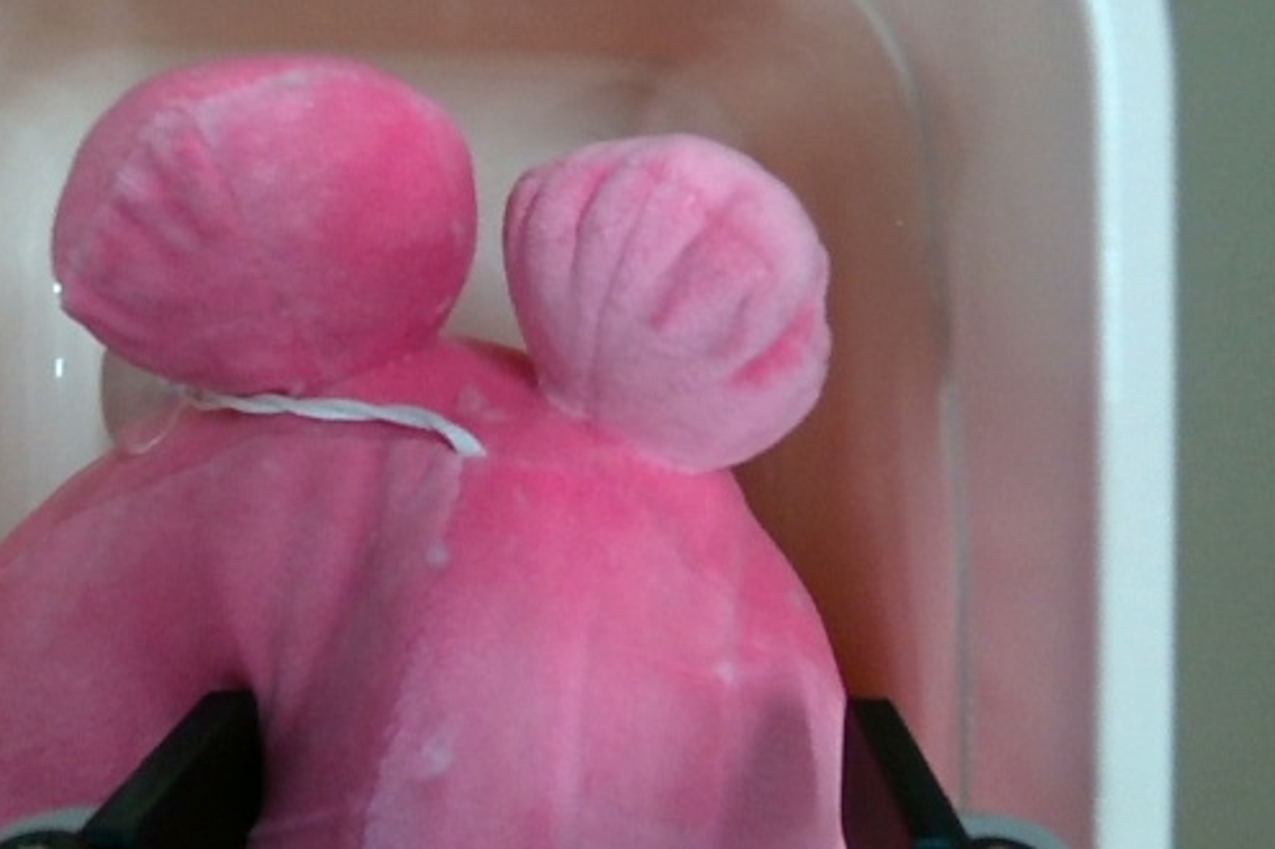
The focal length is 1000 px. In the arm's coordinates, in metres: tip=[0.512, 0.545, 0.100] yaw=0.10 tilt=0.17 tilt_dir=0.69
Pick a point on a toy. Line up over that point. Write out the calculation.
Toy: pixel (519, 642)
Where the gripper would land: (561, 721)
Gap right in the image ≈ -0.007 m
Gap up in the image ≈ 0.020 m
Image right, in the arm's axes = (cos(yaw), sin(yaw)) = (cos(0.10), sin(0.10)) = (0.995, 0.100)
Image up, in the arm's axes = (-sin(yaw), cos(yaw)) = (-0.100, 0.995)
Move = gap right * image right + gap up * image up = -0.007 * (0.995, 0.100) + 0.020 * (-0.100, 0.995) = (-0.009, 0.019) m
New position = tip + move = (0.512, 0.545) + (-0.009, 0.019) = (0.503, 0.564) m
Distance to move = sqrt((-0.009)^2 + 0.019^2) = 0.021 m
Lined up before moving (within 0.02 m)? 0.021 >= 0.02, so no
